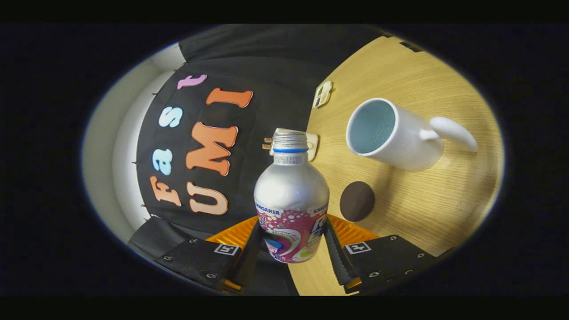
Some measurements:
(1) Does the silver bottle at [291, 196] have a width below 1 in?
a) Yes
b) No
Solution: b
(2) Along the camera's axes, how far is it from the white cup at [406, 149] to the silver bottle at [291, 196] in each of left/right, up/down and forward/back?
a) right: 3.2 in, up: 1.4 in and forward: 0.7 in
b) left: 3.2 in, up: 1.4 in and forward: 0.7 in
c) left: 3.2 in, down: 1.4 in and forward: 0.7 in
d) right: 3.2 in, down: 1.4 in and forward: 0.7 in
Solution: c
(3) The white cup at [406, 149] is staying where it is; to get the round dark brown coaster at [356, 199] there, must it go farther from the camera or closer to it?
a) closer
b) farther
Solution: a
(4) Please state whether the white cup at [406, 149] is down or up from the round dark brown coaster at [356, 199] in the image frame.
a) up
b) down
Solution: a
